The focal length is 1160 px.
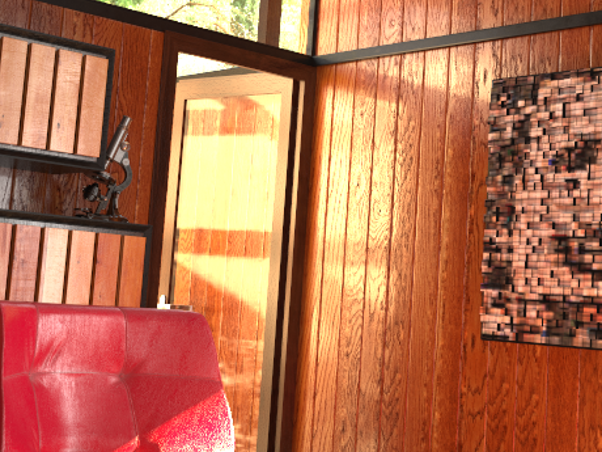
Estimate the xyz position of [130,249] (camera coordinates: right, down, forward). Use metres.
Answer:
(-0.54, 0.07, 3.68)

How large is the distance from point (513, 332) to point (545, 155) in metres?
0.58

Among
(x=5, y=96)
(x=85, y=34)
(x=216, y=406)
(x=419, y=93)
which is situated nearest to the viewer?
(x=216, y=406)

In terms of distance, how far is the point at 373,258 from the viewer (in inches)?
170

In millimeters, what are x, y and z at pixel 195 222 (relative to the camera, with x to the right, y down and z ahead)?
(-444, -19, 4918)

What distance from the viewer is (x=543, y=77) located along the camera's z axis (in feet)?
12.2

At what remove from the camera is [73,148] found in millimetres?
3573

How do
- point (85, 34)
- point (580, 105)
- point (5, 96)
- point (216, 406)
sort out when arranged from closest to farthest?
point (216, 406), point (5, 96), point (580, 105), point (85, 34)

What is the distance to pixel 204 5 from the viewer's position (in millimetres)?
4302

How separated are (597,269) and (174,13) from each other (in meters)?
1.77

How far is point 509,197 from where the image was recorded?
3792 mm

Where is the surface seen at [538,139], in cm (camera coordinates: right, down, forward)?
(77, -28, 373)

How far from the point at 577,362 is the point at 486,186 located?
2.23ft

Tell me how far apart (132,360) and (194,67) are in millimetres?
13288

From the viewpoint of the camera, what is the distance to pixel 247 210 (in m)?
4.75

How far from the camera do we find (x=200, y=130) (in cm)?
495

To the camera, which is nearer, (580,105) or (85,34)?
(580,105)

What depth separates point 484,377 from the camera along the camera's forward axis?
3888mm

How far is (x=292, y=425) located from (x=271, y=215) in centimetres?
82

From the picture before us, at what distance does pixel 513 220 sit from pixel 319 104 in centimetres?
114

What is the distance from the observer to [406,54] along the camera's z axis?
428 centimetres

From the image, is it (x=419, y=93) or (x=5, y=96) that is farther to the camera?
(x=419, y=93)

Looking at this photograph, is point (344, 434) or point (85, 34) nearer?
point (85, 34)
